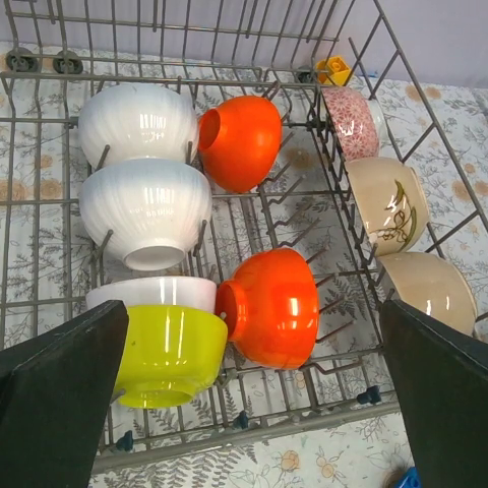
Along the camera's axes, how far is it from the yellow-green bowl @ <178, 334> to the orange bowl @ <267, 300> in each of left/right, up/down and forward/back?
A. right: 2.5 in, then up: 0.7 in, then forward: 1.9 in B. left: 2.5 in, then up: 0.7 in, then forward: 1.9 in
Answer:
A.
Should the white bowl @ <144, 195> go left or right if it is to be horizontally centred in this photo?
A. left B. right
Answer:
B.
Does the white bowl @ <144, 195> come in wider than 2 in?
A. No B. Yes
Answer:
B.
Would the gripper, opening to 5 in, be too small for the orange bowl @ <267, 300>?
A. No B. Yes
Answer:
A.
